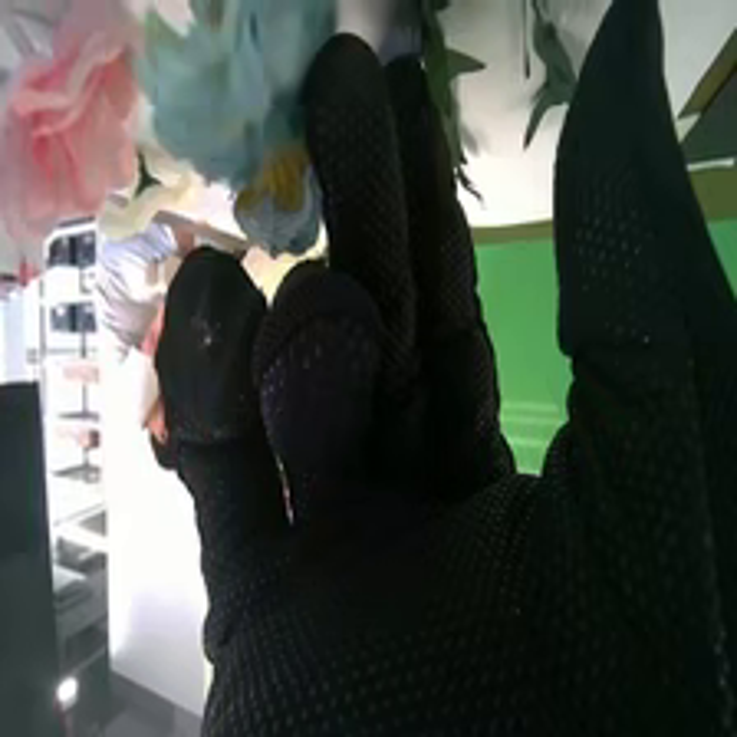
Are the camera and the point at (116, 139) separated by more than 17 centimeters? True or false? false
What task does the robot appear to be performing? Possibly handling or arranging flowers.
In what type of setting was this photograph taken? A brightly lit indoor space with shelving.
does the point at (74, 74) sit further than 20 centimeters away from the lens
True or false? false
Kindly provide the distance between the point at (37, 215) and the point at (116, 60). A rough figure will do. 3 centimeters
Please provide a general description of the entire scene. A black, textured hand with several fingers fills much of the view, reaching toward pink, blue and pale flowers with green leaves. Behind it are a bright green surface, a brightly lit white area and shelves holding various items. The left edge also shows a dark panel and part of a grey floor.
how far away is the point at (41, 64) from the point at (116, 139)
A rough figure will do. 2 centimeters
